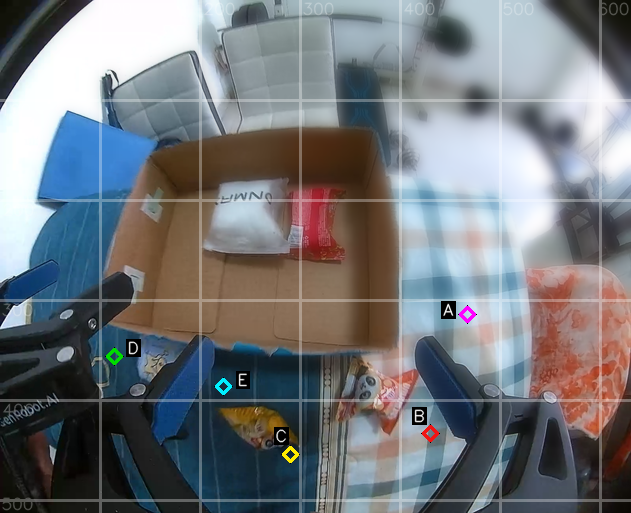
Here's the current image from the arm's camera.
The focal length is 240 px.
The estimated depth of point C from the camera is 272 mm.
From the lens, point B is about 261 mm away.
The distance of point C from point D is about 364 mm.
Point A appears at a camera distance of 315 mm.
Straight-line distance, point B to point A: 189 mm.
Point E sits 306 mm from the camera.
